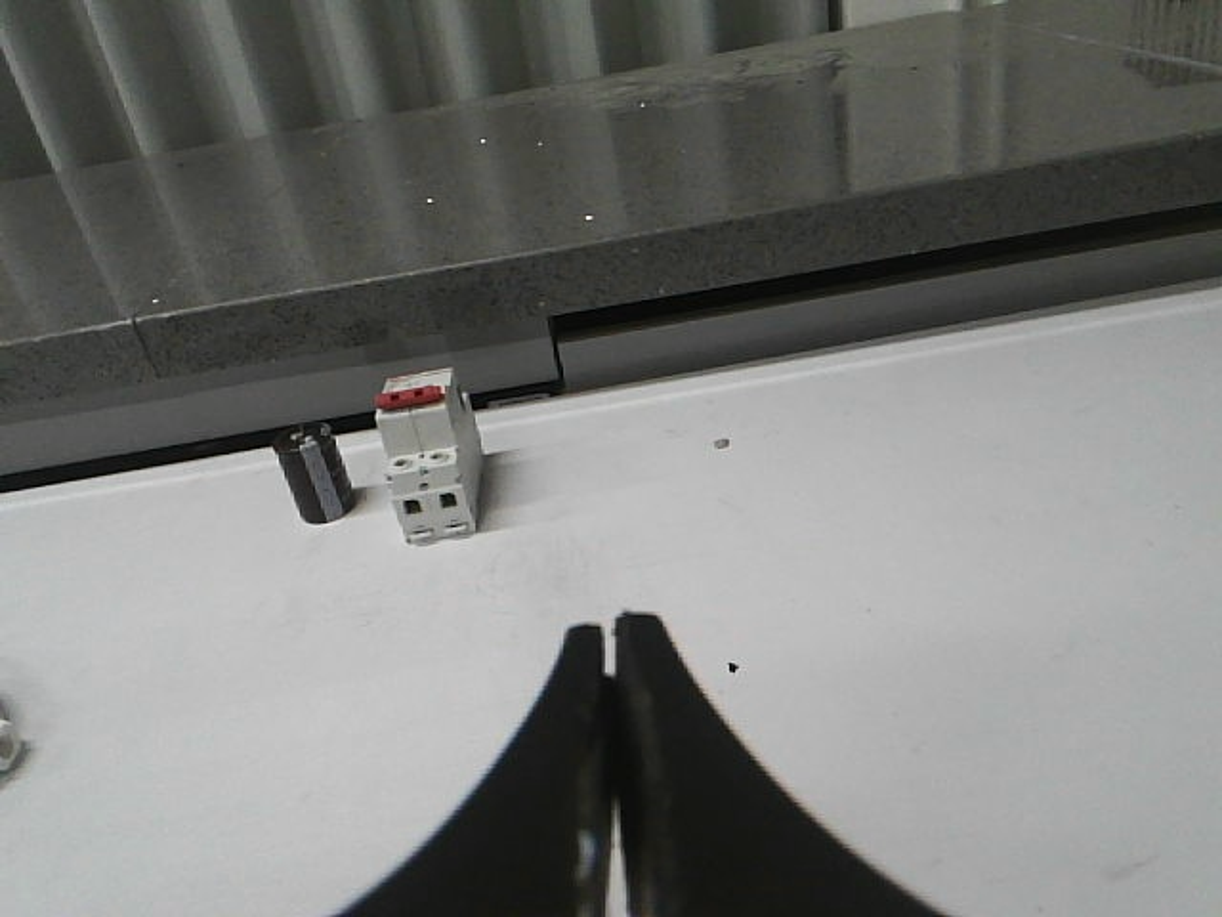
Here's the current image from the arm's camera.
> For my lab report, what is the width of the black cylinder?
Approximately 0.028 metres
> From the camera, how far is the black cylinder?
Approximately 0.480 metres
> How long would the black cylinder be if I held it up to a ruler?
Approximately 0.052 metres
